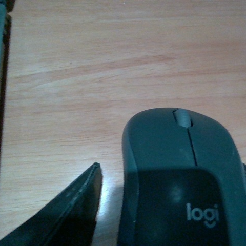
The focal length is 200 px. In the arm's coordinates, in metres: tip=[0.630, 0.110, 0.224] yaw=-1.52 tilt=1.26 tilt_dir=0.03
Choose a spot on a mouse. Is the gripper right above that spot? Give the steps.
Mouse: pixel (180, 148)
Spot straight below the gripper: (166, 171)
Gap right in the picture ≈ 0.004 m
Gap up in the picture ≈ 0.000 m
Picture right, in the arm's axes = (cos(yaw), sin(yaw)) = (cos(-1.52), sin(-1.52)) = (0.051, -0.999)
Picture up, in the arm's axes = (-sin(yaw), cos(yaw)) = (0.999, 0.051)
Move = gap right × picture right + gap up × picture up = 0.004 × (0.051, -0.999) + 0.000 × (0.999, 0.051) = (0.000, -0.004) m
Goal = tip + move = (0.630, 0.110) + (0.000, -0.004) = (0.630, 0.106) m
Length of the move = √(0.000² + (-0.004)²) = 0.004 m
Lined up (within 0.02 m)? 0.004 < 0.02, so yes
